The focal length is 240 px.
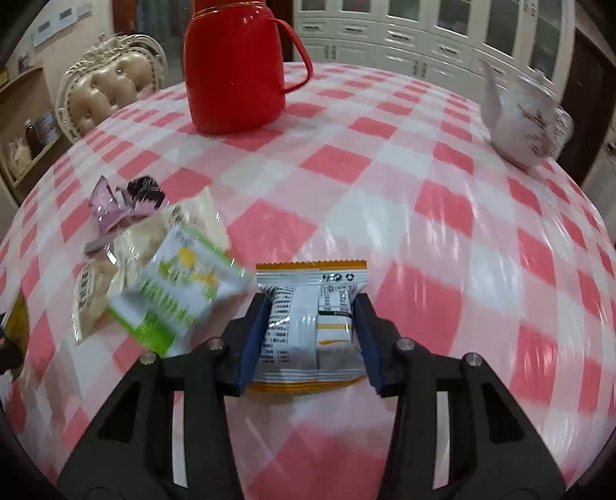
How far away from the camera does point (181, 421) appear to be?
8.2 centimetres

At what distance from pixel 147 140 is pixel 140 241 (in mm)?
256

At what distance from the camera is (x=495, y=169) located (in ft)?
0.772

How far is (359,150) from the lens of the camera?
0.235m

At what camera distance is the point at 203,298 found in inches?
4.19

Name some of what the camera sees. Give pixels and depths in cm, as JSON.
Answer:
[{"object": "white-and-orange packet", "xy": [308, 323], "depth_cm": 9.3}]

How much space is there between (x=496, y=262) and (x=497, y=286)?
0.074ft

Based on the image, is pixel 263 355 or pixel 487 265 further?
pixel 487 265

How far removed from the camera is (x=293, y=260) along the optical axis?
0.148m

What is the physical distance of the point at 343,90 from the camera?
394 mm

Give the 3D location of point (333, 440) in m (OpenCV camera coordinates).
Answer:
(0.011, 0.095, 0.082)

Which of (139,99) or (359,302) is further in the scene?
(139,99)

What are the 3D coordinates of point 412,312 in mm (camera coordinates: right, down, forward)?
(59, 42, 125)

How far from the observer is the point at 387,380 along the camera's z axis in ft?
0.206

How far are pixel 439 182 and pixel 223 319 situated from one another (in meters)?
0.218

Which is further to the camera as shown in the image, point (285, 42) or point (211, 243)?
point (285, 42)

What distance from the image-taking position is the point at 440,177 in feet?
0.692

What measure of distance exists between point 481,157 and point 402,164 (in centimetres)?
15.1
